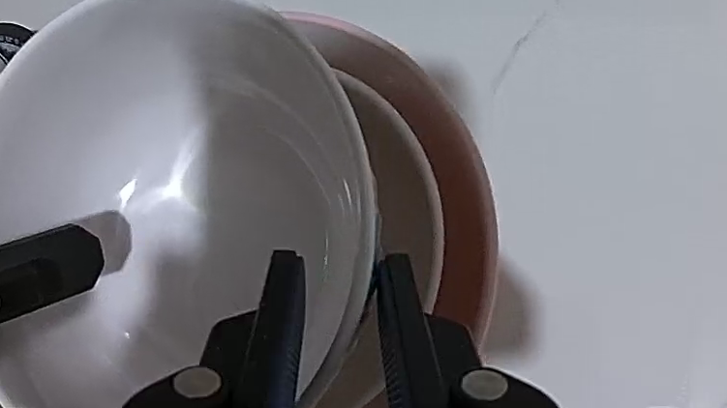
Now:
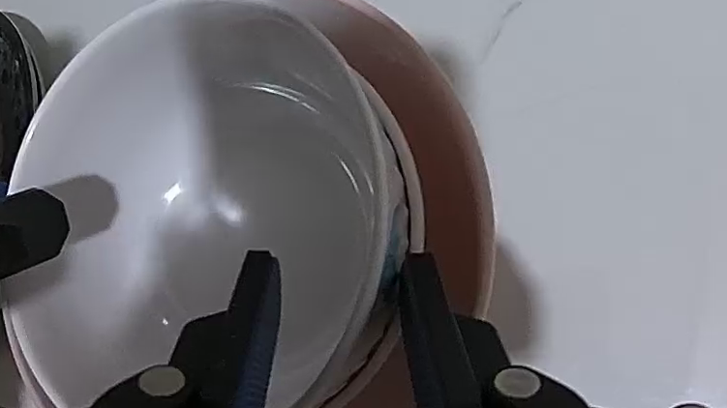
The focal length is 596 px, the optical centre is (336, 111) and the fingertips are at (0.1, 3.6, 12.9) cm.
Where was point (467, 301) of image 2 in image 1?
[468, 311]
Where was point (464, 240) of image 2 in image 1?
[466, 257]
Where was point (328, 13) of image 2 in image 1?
[341, 44]
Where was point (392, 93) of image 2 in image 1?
[406, 125]
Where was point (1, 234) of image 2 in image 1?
[39, 267]
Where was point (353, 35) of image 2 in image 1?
[372, 72]
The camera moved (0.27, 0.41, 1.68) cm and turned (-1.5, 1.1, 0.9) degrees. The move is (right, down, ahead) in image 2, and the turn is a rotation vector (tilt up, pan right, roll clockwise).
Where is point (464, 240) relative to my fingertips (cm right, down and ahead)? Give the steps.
In image 1: (466, 257)
Lens distortion: small
Without the rotation = (466, 257) rotated by (1.5, -1.1, -0.9) degrees = (455, 238)
Shift in x = 455 − 464 = -9 px, too small to triangulate
Depth ≈ 12.6 cm
Right of the camera = (x − centre x) × depth ÷ focal length = (464 − 336) × 12.6 ÷ 596 = 2.7 cm
Down from the camera = (y − centre y) × depth ÷ focal length = (240 − 111) × 12.6 ÷ 596 = 2.7 cm
From the fingertips = (right, down, depth) − fingertips = (2.7, 2.7, 12.6) − (0.1, 3.6, 12.9) = (2.6, -0.9, -0.3) cm
Between the fingers? maybe
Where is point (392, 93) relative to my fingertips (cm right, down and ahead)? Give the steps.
In image 1: (406, 125)
Lens distortion: too large to triangulate
Depth ≈ 14.0 cm
Right of the camera = (x − centre x) × depth ÷ focal length = (392 − 336) × 14.0 ÷ 596 = 1.3 cm
Down from the camera = (y − centre y) × depth ÷ focal length = (93 − 111) × 14.0 ÷ 596 = -0.4 cm
From the fingertips = (right, down, depth) − fingertips = (1.3, -0.4, 14.0) − (0.1, 3.6, 12.9) = (1.2, -4.0, 1.1) cm
Between the fingers? no
